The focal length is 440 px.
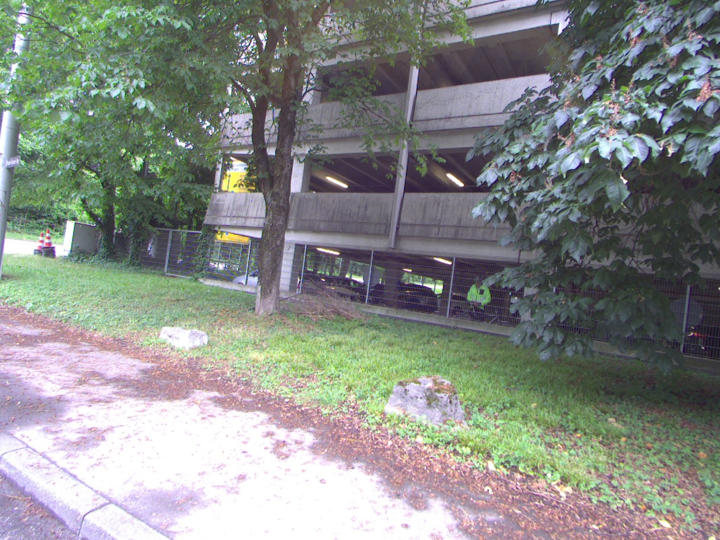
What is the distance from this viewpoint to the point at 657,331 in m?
4.17

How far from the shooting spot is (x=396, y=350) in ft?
22.3

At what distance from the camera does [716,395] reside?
5861 millimetres

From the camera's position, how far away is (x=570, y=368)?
668 cm

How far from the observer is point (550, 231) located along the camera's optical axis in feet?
12.0

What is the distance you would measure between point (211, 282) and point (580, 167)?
15.3 meters

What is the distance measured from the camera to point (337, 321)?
908 centimetres

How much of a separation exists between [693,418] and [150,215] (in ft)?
59.7

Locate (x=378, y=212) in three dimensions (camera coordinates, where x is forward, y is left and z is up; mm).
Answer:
(12955, -536, 1601)

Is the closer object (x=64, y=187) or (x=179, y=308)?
(x=179, y=308)

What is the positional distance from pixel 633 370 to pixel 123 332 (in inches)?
330

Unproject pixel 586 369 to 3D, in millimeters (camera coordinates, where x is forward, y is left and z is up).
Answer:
(7035, -3607, -1526)

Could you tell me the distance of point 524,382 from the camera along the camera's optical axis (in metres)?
5.74

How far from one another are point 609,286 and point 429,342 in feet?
12.7

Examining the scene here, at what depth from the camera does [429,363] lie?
6.16 meters

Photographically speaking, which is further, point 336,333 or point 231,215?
point 231,215

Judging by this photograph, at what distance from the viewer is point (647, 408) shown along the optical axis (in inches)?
201

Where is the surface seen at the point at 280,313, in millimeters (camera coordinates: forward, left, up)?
(8809, 1585, -829)

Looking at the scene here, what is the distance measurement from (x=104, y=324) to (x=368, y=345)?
4290mm

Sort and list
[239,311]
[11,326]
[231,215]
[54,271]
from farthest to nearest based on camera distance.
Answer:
[231,215] → [54,271] → [239,311] → [11,326]

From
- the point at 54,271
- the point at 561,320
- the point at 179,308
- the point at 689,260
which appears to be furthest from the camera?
the point at 54,271

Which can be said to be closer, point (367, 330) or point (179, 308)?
point (367, 330)

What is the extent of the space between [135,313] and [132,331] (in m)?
1.60
